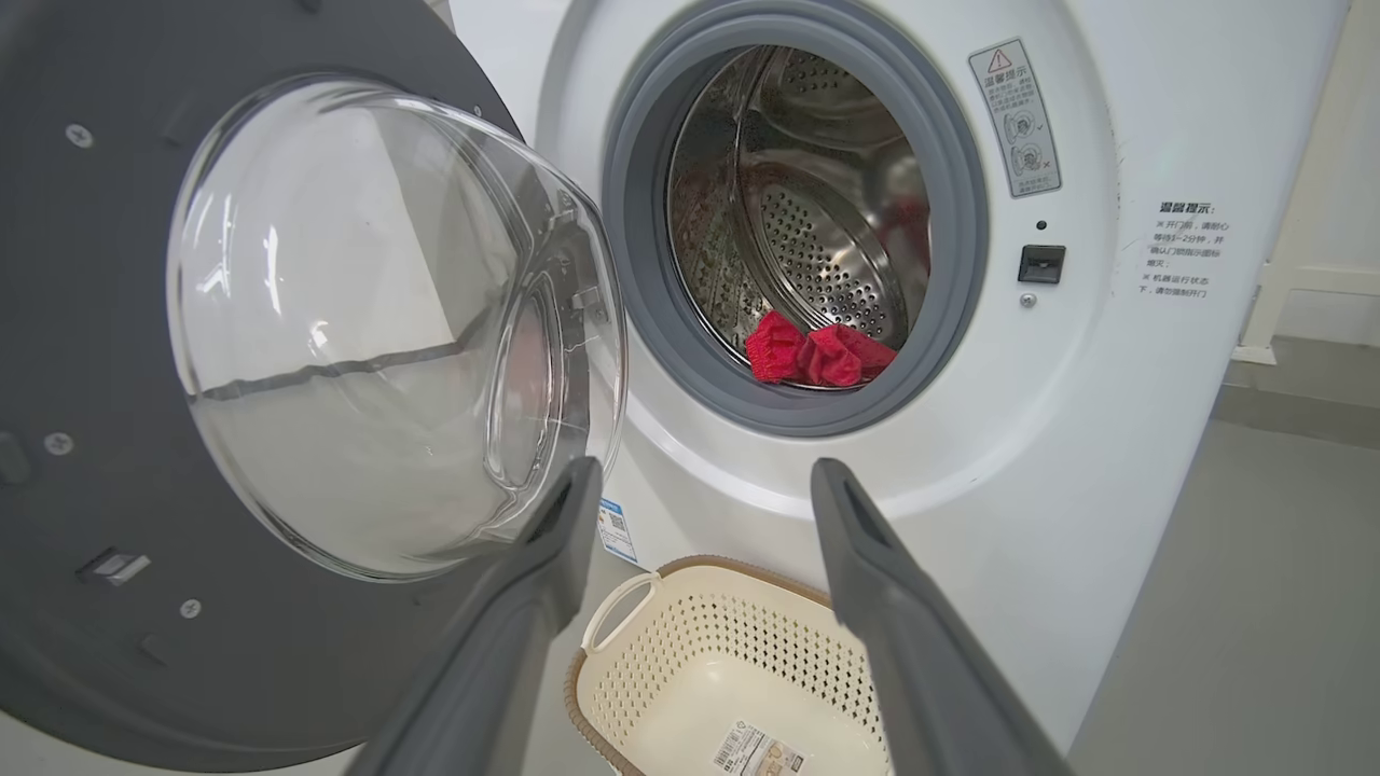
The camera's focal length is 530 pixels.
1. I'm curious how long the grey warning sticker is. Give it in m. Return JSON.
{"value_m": 0.083}
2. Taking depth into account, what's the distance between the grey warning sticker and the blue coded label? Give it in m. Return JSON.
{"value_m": 0.631}
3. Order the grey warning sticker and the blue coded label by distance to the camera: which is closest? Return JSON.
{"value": "grey warning sticker"}
